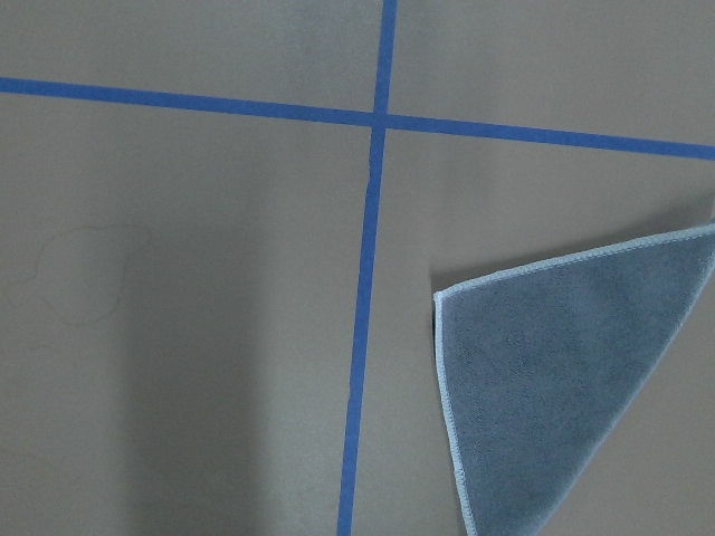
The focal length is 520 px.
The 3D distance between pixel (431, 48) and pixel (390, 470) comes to 30.7 centimetres.
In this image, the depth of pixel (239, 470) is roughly 37.1 centimetres.
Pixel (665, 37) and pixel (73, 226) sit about 44.9 centimetres from each other.
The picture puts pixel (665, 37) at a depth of 38.0 centimetres.
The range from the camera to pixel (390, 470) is 37.7 centimetres.
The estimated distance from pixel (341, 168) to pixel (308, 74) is 7.0 centimetres.
